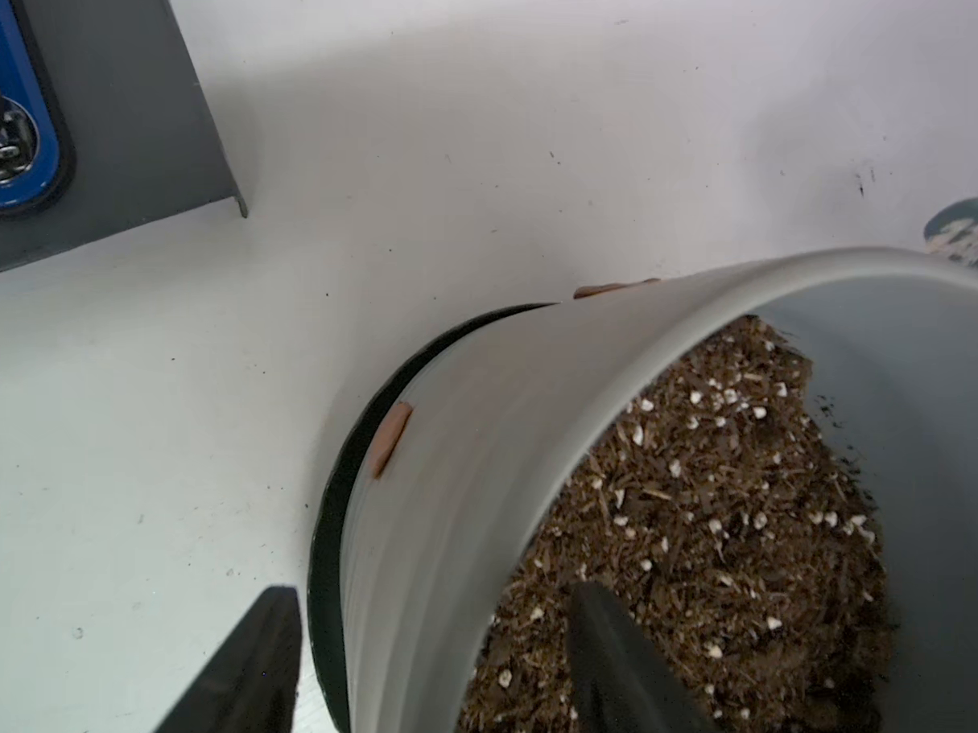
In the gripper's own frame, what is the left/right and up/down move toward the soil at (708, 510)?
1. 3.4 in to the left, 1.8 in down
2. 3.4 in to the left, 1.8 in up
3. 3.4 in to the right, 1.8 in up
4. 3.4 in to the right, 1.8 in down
4.
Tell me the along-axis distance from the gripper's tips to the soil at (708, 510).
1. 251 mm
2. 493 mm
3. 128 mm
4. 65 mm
4.
